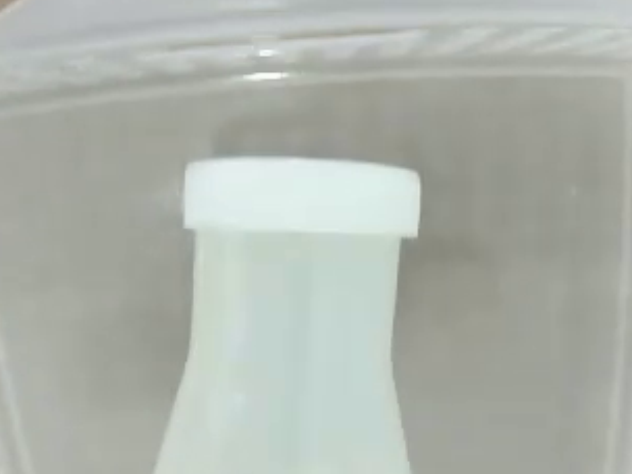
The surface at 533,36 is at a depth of 160 millimetres.
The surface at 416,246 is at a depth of 202 millimetres.
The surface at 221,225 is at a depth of 150 millimetres.
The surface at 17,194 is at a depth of 198 millimetres.
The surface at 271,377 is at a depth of 149 millimetres.
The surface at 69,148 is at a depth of 196 millimetres.
